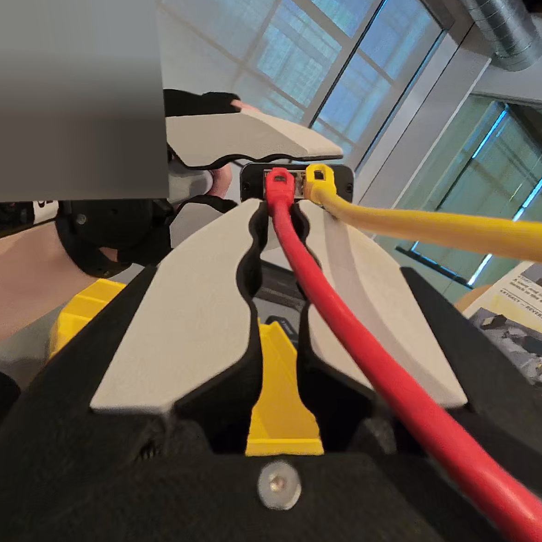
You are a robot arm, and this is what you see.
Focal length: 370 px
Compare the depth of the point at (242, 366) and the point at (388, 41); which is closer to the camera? point at (242, 366)
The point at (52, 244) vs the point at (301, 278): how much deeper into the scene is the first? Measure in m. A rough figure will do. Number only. 0.19
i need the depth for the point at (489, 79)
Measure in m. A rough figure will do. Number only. 3.08
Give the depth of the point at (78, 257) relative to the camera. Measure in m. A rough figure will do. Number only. 0.27
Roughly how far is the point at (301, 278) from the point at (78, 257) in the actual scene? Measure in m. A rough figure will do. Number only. 0.23
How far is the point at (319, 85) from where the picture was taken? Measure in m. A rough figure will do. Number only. 3.05
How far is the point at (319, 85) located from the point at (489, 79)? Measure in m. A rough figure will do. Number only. 1.54
